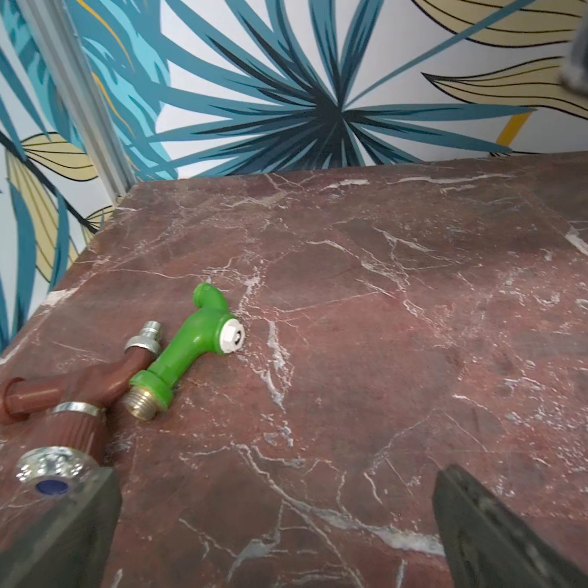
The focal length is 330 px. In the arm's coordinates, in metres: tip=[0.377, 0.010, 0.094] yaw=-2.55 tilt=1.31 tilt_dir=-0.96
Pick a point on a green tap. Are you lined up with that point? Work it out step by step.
Green tap: pixel (187, 346)
Going straight down, the gripper lands at: (291, 556)
Error right in the picture ≈ -0.065 m
Error up in the picture ≈ 0.105 m
Picture right, in the arm's axes = (cos(yaw), sin(yaw)) = (cos(-2.55), sin(-2.55)) = (-0.830, -0.558)
Picture up, in the arm's axes = (-sin(yaw), cos(yaw)) = (0.558, -0.830)
Move = error right * picture right + error up * picture up = -0.065 * (-0.830, -0.558) + 0.105 * (0.558, -0.830) = (0.113, -0.051) m
Target = tip + move = (0.377, 0.010) + (0.113, -0.051) = (0.490, -0.041) m
Length of the move = sqrt(0.113^2 + (-0.051)^2) = 0.124 m
Lined up (within 0.02 m)? 0.124 >= 0.02, so no
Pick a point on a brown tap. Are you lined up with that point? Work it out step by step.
Brown tap: pixel (62, 403)
Going straight down, the gripper lands at: (291, 556)
Error right in the picture ≈ -0.133 m
Error up in the picture ≈ 0.068 m
Picture right, in the arm's axes = (cos(yaw), sin(yaw)) = (cos(-2.55), sin(-2.55)) = (-0.830, -0.558)
Picture up, in the arm's axes = (-sin(yaw), cos(yaw)) = (0.558, -0.830)
Move = error right * picture right + error up * picture up = -0.133 * (-0.830, -0.558) + 0.068 * (0.558, -0.830) = (0.148, 0.018) m
Target = tip + move = (0.377, 0.010) + (0.148, 0.018) = (0.525, 0.028) m
Length of the move = sqrt(0.148^2 + 0.018^2) = 0.149 m
Lined up (within 0.02 m)? 0.149 >= 0.02, so no
